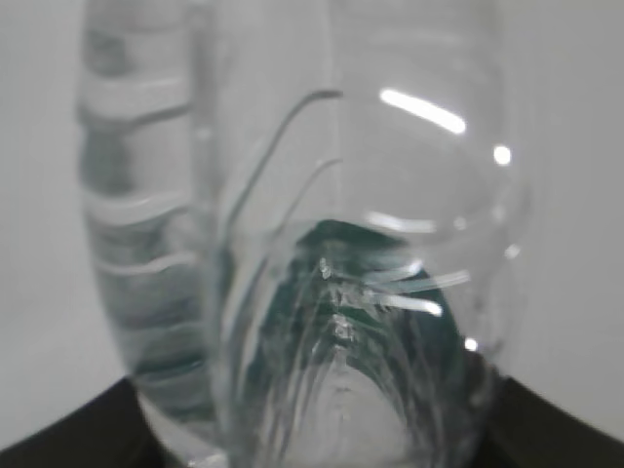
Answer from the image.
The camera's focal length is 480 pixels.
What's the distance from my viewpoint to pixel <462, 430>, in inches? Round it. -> 3in, roughly.
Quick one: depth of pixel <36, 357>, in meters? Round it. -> Roughly 0.19m.
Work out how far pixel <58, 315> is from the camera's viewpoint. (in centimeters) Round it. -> Close to 20cm.
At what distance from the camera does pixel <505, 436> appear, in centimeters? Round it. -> Approximately 6cm.
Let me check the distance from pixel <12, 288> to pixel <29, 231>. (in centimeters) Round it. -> About 2cm.
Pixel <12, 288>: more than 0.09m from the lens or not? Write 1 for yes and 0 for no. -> 1
